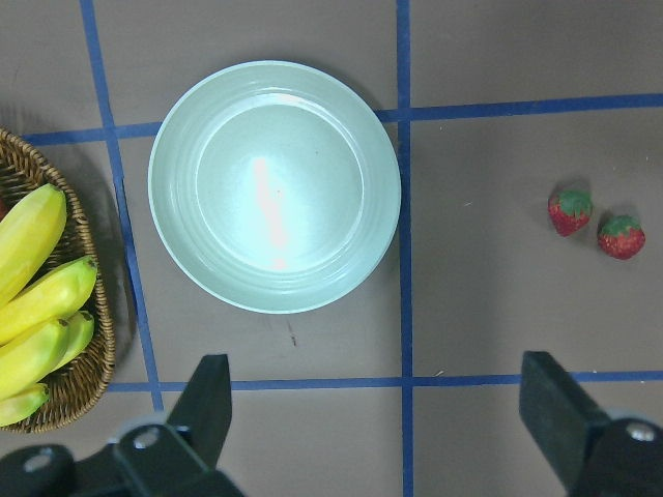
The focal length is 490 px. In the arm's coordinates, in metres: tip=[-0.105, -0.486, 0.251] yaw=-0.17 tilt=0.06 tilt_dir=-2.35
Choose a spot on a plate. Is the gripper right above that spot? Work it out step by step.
Plate: pixel (275, 178)
Where the gripper would land: (371, 220)
Gap right in the picture ~ -0.077 m
Gap up in the picture ~ 0.033 m
Picture right, in the arm's axes = (cos(yaw), sin(yaw)) = (cos(-0.17), sin(-0.17)) = (0.986, -0.169)
Picture up, in the arm's axes = (-sin(yaw), cos(yaw)) = (0.169, 0.986)
Move = gap right * picture right + gap up * picture up = -0.077 * (0.986, -0.169) + 0.033 * (0.169, 0.986) = (-0.070, 0.046) m
Goal = tip + move = (-0.105, -0.486) + (-0.070, 0.046) = (-0.175, -0.440) m
Length of the move = sqrt((-0.070)**2 + 0.046**2) = 0.084 m
Lined up (within 0.02 m)? 0.084 >= 0.02, so no
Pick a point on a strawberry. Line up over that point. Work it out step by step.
Strawberry: pixel (620, 235)
Where the gripper would land: (371, 220)
Gap right in the picture ~ 0.189 m
Gap up in the picture ~ -0.012 m
Picture right, in the arm's axes = (cos(yaw), sin(yaw)) = (cos(-0.17), sin(-0.17)) = (0.986, -0.169)
Picture up, in the arm's axes = (-sin(yaw), cos(yaw)) = (0.169, 0.986)
Move = gap right * picture right + gap up * picture up = 0.189 * (0.986, -0.169) + (-0.012) * (0.169, 0.986) = (0.184, -0.044) m
Goal = tip + move = (-0.105, -0.486) + (0.184, -0.044) = (0.079, -0.530) m
Length of the move = sqrt(0.184**2 + (-0.044)**2) = 0.189 m
Already lined up (within 0.02 m)? 0.189 >= 0.02, so no
